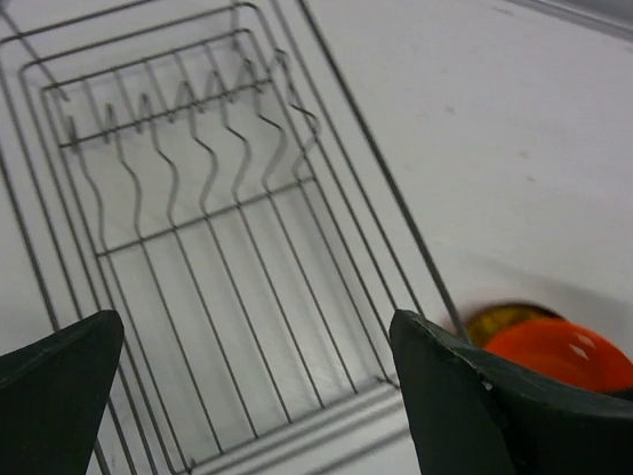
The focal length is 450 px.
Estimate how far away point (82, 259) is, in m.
0.39
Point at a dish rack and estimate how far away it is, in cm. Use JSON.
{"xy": [192, 193], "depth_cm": 41.3}
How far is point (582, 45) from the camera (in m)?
0.50
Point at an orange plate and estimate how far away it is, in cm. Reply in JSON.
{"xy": [560, 349], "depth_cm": 39.5}
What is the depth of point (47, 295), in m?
0.38
